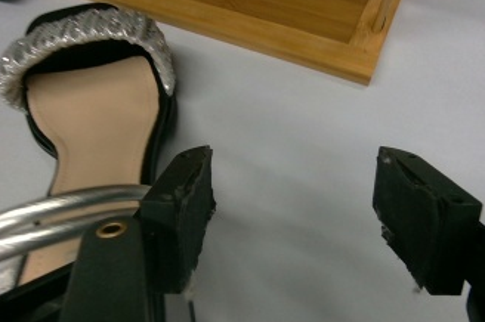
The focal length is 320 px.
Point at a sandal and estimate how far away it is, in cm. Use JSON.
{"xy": [86, 74], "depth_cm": 20.0}
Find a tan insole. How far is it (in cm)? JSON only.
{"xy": [92, 104], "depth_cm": 18.6}
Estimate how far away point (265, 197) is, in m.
0.172
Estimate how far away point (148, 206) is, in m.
0.070
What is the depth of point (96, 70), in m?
0.201
